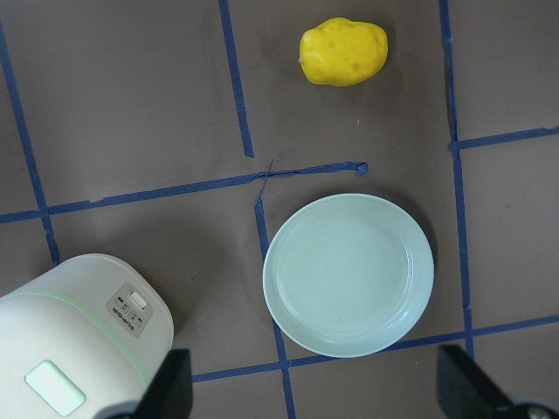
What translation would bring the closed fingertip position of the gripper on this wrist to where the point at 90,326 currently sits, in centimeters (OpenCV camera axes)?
(-16.6, 3.7, 16.8)

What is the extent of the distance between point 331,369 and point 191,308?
19.5 centimetres

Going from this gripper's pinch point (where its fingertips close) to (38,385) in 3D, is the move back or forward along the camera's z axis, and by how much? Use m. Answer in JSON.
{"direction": "forward", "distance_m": 0.146}

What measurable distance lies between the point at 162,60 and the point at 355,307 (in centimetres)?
36.5

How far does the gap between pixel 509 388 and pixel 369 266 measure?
265mm

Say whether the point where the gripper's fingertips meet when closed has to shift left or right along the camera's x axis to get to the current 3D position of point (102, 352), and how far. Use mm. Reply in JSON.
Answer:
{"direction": "left", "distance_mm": 154}

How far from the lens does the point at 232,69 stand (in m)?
0.45

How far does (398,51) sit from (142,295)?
387 mm

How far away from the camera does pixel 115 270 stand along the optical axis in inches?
16.92

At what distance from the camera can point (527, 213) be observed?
0.49m

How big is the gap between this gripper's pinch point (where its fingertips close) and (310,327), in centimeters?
34.6

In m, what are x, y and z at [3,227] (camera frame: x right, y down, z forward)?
(-0.324, 0.021, 0.471)

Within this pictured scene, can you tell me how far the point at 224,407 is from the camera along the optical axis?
1.724ft

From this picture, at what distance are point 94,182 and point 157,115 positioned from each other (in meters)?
0.11

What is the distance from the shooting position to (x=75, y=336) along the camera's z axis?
31.6 cm

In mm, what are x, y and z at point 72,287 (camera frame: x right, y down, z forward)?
(-182, 68, 352)

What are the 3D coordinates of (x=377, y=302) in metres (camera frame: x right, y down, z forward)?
(0.118, 0.114, 0.498)

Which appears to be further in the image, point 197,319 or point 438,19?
point 197,319

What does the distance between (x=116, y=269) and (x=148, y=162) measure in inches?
4.87

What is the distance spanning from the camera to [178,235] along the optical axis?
0.48 metres

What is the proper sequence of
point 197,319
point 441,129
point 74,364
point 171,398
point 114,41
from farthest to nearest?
1. point 197,319
2. point 441,129
3. point 114,41
4. point 74,364
5. point 171,398

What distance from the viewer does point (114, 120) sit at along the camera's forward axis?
0.46 m

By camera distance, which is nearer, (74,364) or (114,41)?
(74,364)

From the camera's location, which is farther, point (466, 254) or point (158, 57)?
point (466, 254)

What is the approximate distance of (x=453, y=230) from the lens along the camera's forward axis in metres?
0.49

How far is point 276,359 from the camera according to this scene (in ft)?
1.69

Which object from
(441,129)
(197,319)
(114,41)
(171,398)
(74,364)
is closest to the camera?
(171,398)
